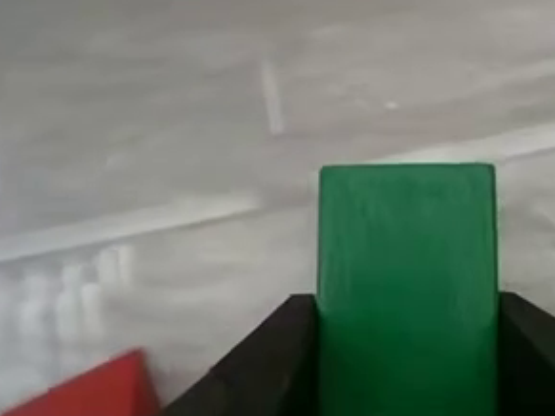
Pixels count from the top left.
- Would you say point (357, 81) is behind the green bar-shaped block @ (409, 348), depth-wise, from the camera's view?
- yes
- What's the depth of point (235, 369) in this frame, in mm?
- That's 76 mm.
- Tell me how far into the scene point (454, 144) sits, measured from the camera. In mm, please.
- 106 mm or so.
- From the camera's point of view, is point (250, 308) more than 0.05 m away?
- yes
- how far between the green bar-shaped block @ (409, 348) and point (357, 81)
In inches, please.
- 1.9 in
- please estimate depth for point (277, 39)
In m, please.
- Approximately 0.116 m.
